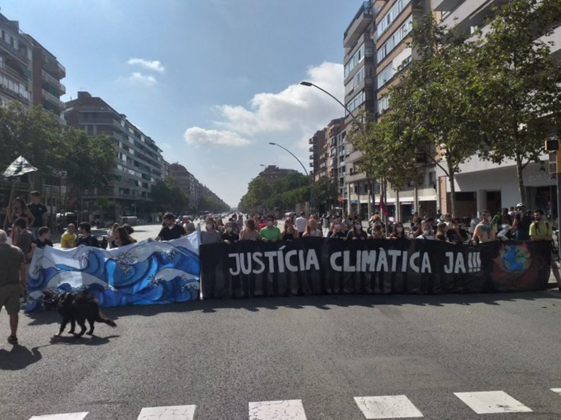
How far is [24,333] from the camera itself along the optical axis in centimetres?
795

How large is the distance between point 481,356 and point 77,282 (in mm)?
7463

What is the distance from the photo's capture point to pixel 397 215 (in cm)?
4809

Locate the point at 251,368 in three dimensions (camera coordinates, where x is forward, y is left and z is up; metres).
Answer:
(5.94, 0.33, -1.82)

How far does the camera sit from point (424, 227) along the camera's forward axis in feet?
44.3

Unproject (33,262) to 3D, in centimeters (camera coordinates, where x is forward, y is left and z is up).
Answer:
(1017, 484, -103)

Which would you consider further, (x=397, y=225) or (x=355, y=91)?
(x=355, y=91)

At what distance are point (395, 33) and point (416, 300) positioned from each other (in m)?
41.9

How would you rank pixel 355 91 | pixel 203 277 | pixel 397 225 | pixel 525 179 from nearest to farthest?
pixel 203 277 → pixel 397 225 → pixel 525 179 → pixel 355 91

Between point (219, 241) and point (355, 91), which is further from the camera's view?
point (355, 91)

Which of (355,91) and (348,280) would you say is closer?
(348,280)

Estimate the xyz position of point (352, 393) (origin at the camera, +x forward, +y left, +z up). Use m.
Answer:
(5.07, -0.71, -1.80)

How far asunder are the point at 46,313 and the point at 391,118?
17.8 meters

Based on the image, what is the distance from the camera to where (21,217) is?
36.9 feet

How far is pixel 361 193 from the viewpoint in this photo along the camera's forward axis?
70.3 meters

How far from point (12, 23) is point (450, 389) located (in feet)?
213

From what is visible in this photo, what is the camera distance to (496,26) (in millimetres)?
15531

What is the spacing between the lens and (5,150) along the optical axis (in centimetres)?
3878

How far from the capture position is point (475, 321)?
333 inches

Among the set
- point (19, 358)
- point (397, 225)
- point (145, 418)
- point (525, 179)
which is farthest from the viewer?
point (525, 179)

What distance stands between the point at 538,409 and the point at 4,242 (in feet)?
23.2

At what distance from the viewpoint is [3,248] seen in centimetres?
740

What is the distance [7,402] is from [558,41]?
2625 centimetres
